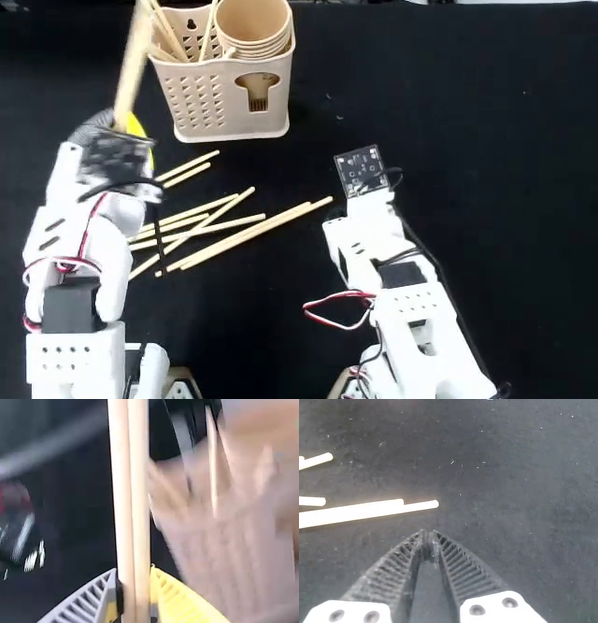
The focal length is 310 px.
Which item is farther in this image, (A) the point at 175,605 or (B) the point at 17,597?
(B) the point at 17,597

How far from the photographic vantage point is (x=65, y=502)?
50.5 cm

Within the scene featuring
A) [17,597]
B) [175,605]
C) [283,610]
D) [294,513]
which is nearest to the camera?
[175,605]

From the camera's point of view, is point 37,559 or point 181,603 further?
point 37,559

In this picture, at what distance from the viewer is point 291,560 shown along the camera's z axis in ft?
0.869

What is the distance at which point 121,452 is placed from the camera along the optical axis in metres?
0.110

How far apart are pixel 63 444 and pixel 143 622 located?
1.286 feet

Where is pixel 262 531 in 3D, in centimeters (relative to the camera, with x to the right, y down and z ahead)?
(8.8, 1.6, 24.4)

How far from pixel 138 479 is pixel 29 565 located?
0.480 meters

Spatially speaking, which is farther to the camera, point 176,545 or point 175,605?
point 176,545

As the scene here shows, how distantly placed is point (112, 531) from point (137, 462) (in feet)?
1.408

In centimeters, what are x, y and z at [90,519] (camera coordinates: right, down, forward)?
(-10.0, 1.4, 52.3)

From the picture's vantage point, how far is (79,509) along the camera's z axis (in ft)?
1.683

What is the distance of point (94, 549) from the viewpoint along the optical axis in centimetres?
51.2

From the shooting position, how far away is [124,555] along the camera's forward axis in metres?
0.121

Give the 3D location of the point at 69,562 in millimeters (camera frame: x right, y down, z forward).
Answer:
(-132, 85, 508)

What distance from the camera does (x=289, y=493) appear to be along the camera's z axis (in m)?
0.234

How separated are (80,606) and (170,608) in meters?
0.029

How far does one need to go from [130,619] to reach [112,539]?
39.3cm

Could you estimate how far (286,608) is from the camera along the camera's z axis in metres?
0.292

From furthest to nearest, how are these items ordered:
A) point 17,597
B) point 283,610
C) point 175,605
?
point 17,597
point 283,610
point 175,605

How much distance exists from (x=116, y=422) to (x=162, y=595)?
6.2 cm

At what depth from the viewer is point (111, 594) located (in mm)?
110
